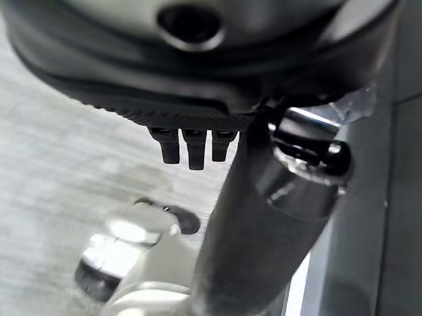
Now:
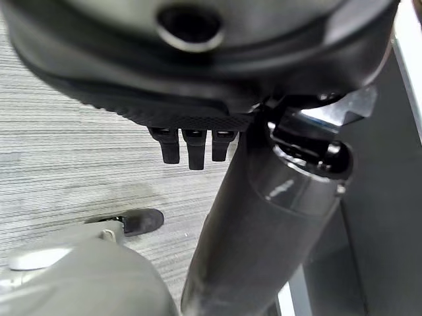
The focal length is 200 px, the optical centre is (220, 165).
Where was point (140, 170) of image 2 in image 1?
[180, 180]
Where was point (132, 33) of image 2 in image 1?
on the gripper
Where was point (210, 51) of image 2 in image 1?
on the gripper
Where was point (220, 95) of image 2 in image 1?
on the gripper
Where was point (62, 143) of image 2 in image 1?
[128, 133]
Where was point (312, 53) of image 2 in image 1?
on the gripper
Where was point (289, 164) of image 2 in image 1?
moved
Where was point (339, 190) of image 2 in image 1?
on the gripper
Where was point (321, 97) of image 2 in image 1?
on the gripper
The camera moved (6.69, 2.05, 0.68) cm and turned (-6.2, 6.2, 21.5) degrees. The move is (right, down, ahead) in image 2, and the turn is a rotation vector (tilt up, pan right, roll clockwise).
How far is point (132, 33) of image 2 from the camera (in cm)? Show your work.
In image 1: it moves with the camera, so can't triangulate
Depth by eye ≈ 4.4 cm
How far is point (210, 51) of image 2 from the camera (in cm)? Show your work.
In image 1: it moves with the camera, so can't triangulate
Depth by eye ≈ 4.7 cm
